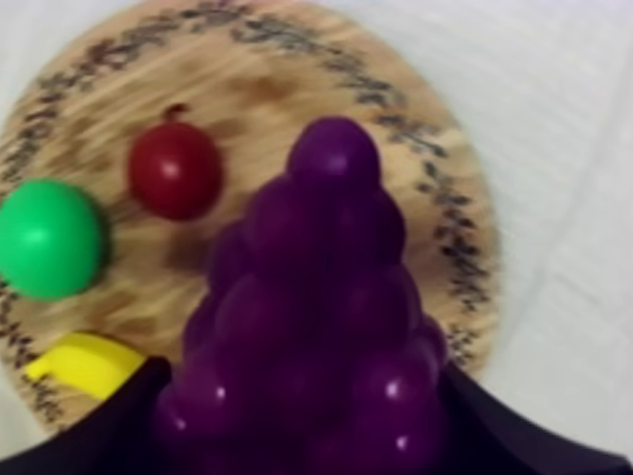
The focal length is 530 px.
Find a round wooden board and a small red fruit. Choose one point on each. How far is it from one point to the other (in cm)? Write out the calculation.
Round wooden board: at (272, 65), depth ~ 27.3 cm
Small red fruit: at (172, 159), depth ~ 24.8 cm
Difference in the image plane ~ 7.4 cm
Depth difference = 27.3 - 24.8 = 2.5 cm
Straight-line distance = sqrt(difference in the image plane**2 + depth difference**2) = sqrt(7.4**2 + 2.5**2) = 7.8 cm
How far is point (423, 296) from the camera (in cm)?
27.6
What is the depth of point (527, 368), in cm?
27.6
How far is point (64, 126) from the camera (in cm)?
29.9
